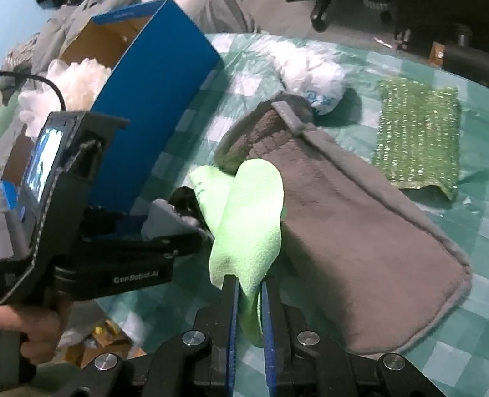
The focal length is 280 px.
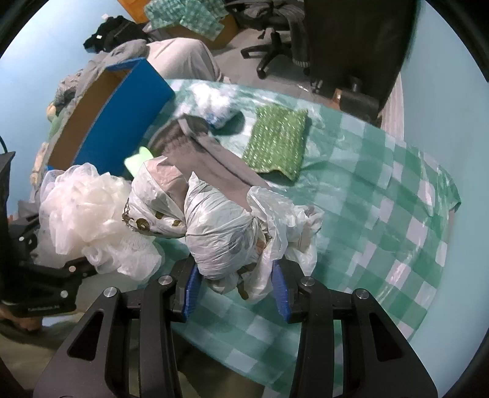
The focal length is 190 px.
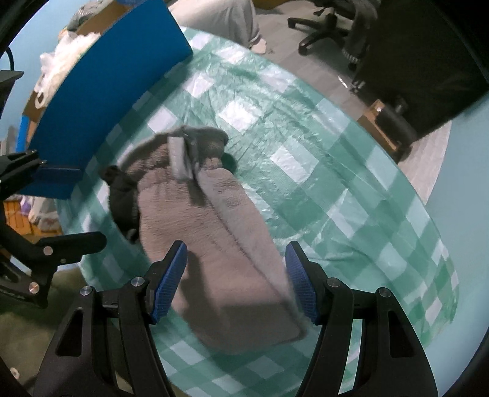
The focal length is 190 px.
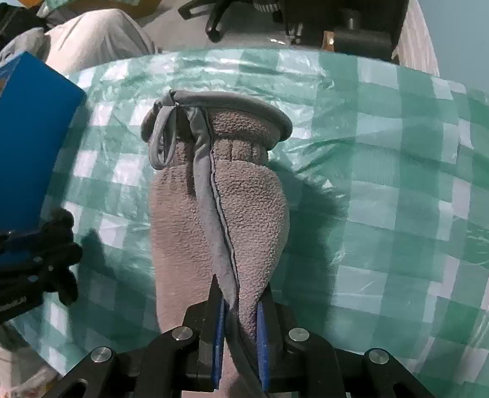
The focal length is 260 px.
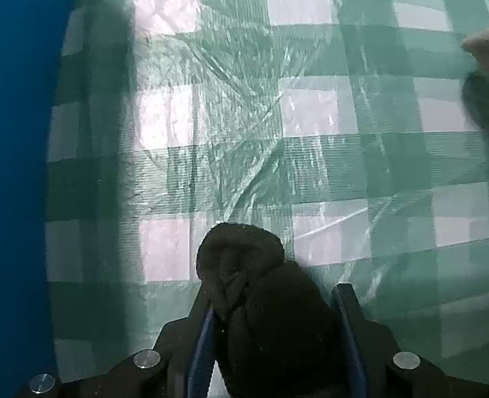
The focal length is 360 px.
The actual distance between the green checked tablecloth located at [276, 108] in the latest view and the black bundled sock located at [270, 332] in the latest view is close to 102 mm.
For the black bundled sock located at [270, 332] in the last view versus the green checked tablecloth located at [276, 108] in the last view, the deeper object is the green checked tablecloth.
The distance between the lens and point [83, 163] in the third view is 203 mm.
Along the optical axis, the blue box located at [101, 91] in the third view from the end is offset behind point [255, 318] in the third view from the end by 25 mm.
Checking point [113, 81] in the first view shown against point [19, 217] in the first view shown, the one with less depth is point [19, 217] in the first view shown.
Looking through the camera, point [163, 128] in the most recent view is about 162 mm away.
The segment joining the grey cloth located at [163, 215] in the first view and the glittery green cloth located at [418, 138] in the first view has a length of 217 mm.
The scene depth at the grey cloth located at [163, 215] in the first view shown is 228 mm.
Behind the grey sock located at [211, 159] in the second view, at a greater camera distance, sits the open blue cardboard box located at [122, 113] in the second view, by 46 mm.
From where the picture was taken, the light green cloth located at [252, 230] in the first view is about 125 mm away.
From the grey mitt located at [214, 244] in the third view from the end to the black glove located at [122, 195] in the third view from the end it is 95 mm.
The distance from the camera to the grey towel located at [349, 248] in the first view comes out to 173 mm.
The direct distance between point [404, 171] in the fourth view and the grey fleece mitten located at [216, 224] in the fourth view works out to 141 mm.
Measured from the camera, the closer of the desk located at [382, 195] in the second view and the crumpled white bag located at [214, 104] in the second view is the desk.
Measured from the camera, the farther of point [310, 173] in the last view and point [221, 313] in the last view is point [310, 173] in the last view.
